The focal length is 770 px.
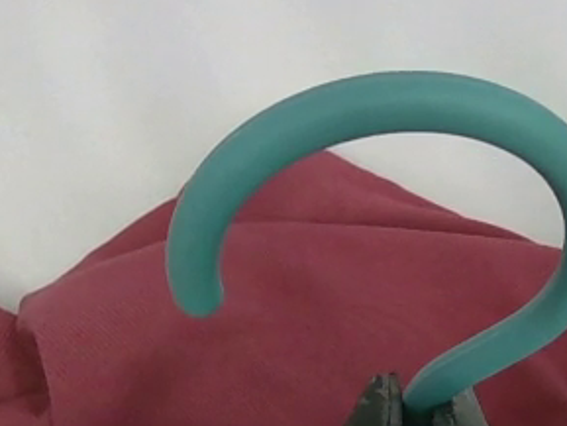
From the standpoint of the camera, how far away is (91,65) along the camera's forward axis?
1.222ft

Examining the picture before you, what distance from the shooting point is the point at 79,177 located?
350mm

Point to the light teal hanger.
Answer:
(424,122)

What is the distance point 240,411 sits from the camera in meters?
0.276

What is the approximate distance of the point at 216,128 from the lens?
1.182 feet

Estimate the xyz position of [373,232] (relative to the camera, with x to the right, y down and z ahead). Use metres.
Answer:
(0.037, 0.008, 0.310)

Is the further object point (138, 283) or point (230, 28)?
point (230, 28)

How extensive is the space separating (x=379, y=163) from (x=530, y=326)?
0.816 ft

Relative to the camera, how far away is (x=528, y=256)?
0.311 meters

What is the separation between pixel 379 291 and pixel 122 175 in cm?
12.5

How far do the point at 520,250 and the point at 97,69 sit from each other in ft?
0.676

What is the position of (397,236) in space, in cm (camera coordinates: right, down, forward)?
(4.6, 1.0, 31.0)

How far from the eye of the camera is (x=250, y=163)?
8.8 cm

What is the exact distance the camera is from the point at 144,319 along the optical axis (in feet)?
0.884

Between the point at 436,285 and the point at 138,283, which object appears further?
the point at 436,285

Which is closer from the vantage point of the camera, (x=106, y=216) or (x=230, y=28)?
(x=106, y=216)

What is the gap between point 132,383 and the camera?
0.264 m

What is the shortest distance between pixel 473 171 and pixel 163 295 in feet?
0.517
